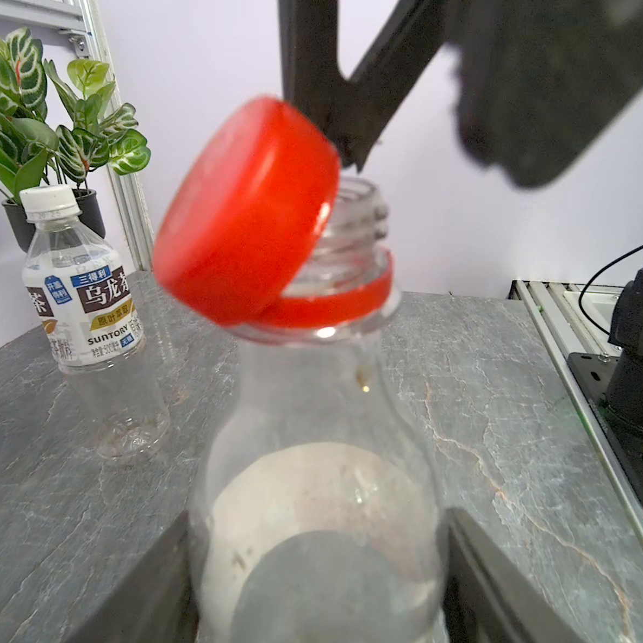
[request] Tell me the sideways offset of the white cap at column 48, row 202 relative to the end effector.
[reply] Left by 172 mm
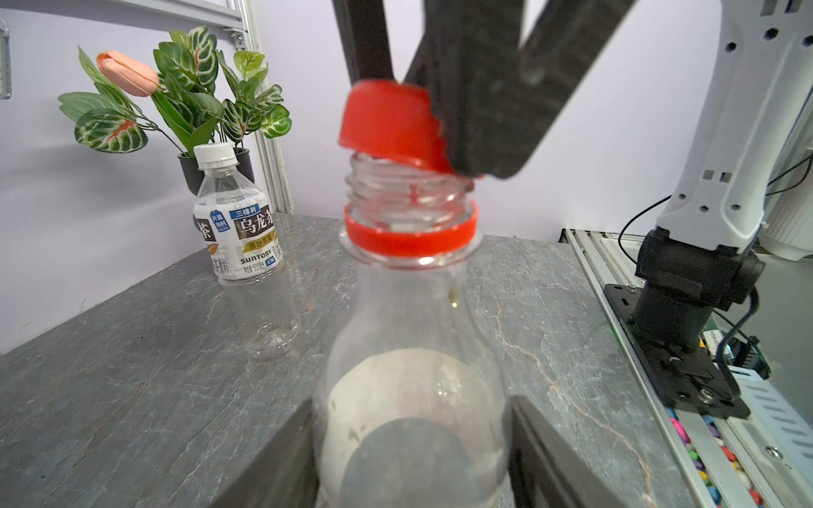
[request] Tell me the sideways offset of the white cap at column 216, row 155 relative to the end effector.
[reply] Left by 165 mm
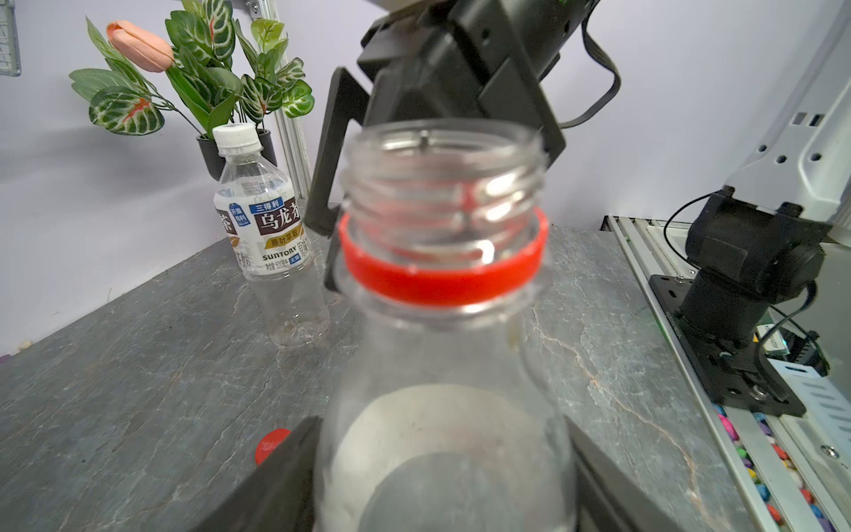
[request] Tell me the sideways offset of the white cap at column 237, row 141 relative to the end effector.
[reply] Left by 152 mm
